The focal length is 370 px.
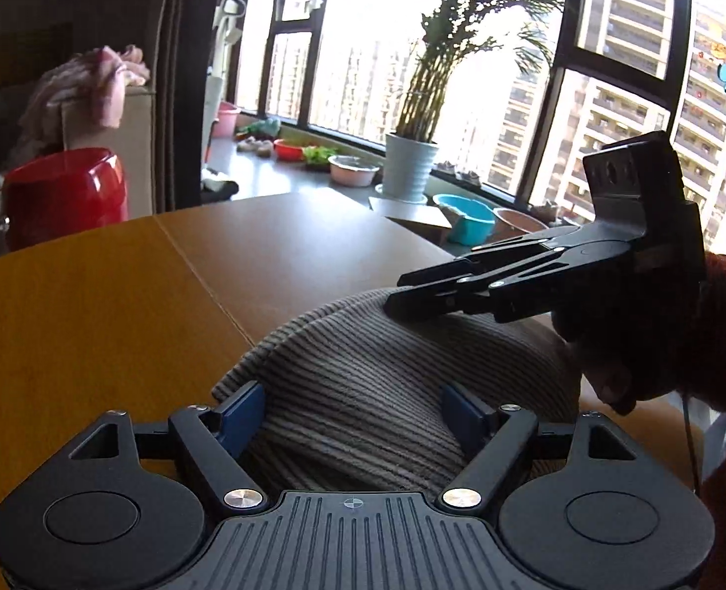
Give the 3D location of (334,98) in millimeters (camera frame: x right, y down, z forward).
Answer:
(-216, -1582, 2697)

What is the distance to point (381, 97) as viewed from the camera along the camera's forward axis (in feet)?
7.99

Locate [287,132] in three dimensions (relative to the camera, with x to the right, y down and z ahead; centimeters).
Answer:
(-64.0, -140.5, 295.1)

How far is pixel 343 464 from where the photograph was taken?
121mm

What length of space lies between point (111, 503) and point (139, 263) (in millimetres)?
300

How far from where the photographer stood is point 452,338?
0.571ft

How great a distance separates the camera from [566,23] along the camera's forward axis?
1.35m

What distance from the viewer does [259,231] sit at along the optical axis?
38.5 centimetres

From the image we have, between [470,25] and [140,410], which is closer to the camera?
[140,410]

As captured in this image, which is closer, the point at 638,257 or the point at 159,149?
the point at 638,257

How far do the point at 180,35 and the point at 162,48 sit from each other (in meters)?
0.24

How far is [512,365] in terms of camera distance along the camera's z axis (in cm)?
16.2

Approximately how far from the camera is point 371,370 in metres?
0.15

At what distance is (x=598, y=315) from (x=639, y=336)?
0.04 meters

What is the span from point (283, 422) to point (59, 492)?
9.5 centimetres

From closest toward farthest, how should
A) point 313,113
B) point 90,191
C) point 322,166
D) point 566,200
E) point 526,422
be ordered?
point 526,422, point 90,191, point 566,200, point 322,166, point 313,113

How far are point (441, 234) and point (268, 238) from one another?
3.779 ft

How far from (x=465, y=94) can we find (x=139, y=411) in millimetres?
2262

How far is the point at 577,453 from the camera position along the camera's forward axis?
69 millimetres

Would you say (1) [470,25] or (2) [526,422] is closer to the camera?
(2) [526,422]

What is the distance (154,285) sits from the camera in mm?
271

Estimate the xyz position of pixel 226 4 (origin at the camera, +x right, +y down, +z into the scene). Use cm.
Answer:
(-66.1, -145.1, 133.1)

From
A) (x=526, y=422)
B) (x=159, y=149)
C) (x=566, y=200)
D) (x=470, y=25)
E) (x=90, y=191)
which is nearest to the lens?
(x=526, y=422)
